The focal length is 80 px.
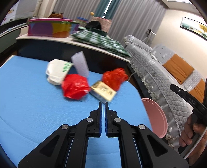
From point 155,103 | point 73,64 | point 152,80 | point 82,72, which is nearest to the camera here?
point 73,64

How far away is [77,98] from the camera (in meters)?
0.201

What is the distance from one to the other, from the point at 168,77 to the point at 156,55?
1.197 metres

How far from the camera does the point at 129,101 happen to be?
0.287 metres

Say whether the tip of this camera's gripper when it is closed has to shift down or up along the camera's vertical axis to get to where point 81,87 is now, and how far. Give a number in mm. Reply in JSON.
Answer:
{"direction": "up", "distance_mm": 28}

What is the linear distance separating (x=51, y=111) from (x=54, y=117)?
0.063 ft

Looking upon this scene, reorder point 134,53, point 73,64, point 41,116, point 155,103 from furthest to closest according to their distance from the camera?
1. point 134,53
2. point 155,103
3. point 73,64
4. point 41,116

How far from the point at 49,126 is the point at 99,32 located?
594 millimetres

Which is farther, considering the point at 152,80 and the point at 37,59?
the point at 152,80

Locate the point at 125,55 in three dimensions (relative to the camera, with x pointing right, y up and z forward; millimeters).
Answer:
(90, 121, 311)

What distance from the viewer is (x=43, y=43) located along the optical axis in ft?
0.724

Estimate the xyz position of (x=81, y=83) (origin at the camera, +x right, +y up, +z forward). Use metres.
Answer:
(-0.060, 0.001, 0.210)

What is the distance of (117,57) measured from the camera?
29.7cm

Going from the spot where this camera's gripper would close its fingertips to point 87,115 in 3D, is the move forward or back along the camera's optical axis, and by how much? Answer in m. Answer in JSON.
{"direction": "forward", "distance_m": 0.061}

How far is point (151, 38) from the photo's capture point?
1765 millimetres

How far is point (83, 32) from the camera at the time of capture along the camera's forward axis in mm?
350

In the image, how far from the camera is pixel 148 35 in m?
1.614

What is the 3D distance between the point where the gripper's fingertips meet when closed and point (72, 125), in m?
0.096

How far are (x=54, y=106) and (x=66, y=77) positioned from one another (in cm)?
8.8

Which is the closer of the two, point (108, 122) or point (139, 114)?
point (108, 122)

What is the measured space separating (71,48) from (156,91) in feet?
2.540

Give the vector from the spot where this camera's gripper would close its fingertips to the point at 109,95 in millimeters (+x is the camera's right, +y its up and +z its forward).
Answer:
(17, 2, 106)

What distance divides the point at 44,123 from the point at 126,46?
173.8 centimetres

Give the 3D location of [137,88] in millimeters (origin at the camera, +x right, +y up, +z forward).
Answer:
(456, -52, 999)

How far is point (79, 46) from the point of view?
25.7cm

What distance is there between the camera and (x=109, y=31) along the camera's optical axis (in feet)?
5.711
